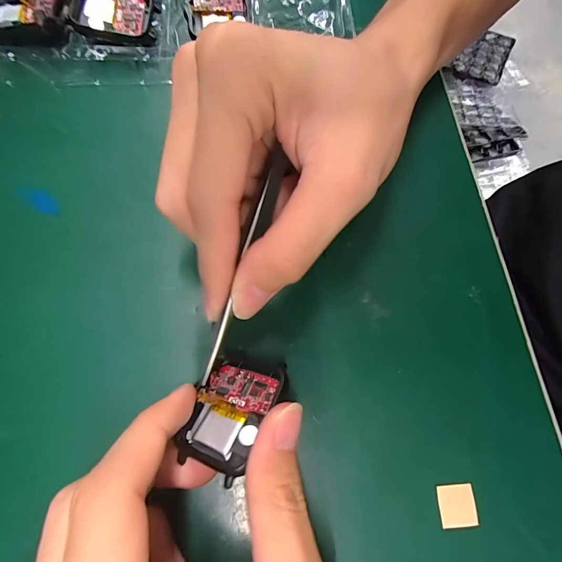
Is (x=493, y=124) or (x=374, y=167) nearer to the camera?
(x=374, y=167)

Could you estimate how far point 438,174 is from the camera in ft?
0.575

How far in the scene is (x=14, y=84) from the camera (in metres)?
0.202

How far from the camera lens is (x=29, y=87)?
0.667 feet

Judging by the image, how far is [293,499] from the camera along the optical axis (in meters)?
0.113

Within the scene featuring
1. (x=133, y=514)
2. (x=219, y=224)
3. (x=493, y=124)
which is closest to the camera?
(x=133, y=514)

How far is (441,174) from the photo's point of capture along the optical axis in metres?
0.176

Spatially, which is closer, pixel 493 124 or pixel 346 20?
pixel 346 20

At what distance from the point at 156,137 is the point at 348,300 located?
17.1cm

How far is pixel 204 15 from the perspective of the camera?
213mm

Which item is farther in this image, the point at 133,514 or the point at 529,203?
the point at 529,203

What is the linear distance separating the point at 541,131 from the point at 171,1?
142.3 cm

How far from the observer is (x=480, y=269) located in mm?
179

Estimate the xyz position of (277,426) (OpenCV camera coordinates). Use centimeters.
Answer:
(-0.1, 5.1, 12.2)

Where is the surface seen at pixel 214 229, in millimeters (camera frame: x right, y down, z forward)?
(-24, -18, 124)

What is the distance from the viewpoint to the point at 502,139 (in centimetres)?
101.8

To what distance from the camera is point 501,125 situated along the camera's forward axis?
1030 millimetres

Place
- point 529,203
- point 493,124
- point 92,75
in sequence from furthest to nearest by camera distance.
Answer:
1. point 493,124
2. point 529,203
3. point 92,75

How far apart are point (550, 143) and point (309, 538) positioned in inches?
60.30

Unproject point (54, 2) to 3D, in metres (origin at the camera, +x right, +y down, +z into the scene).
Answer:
(-0.134, -0.164, 0.205)

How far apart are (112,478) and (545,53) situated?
1.662m

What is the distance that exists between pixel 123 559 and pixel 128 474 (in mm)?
20
